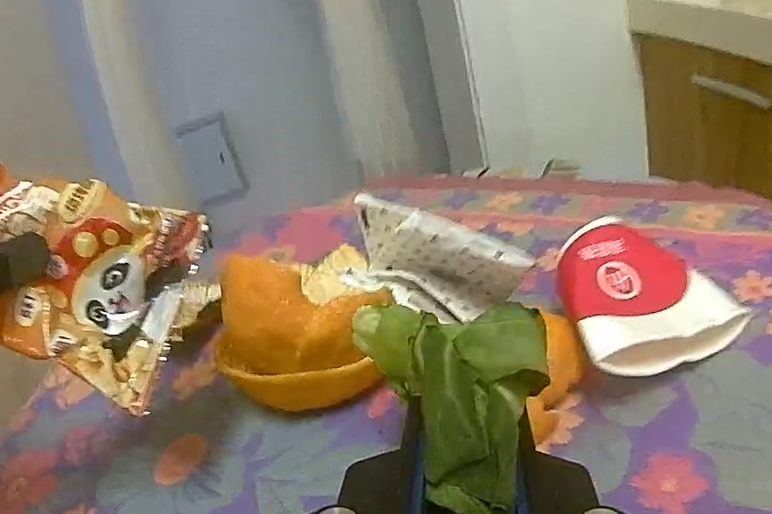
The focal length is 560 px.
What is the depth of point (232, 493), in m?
0.233
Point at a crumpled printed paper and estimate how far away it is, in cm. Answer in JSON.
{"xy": [445, 258], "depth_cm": 26.8}
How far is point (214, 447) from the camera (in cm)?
26.2
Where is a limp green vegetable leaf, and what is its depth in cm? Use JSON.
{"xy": [468, 384], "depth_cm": 10.5}
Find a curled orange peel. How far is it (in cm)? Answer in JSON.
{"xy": [293, 330], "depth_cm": 23.4}
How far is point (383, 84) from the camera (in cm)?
100.7
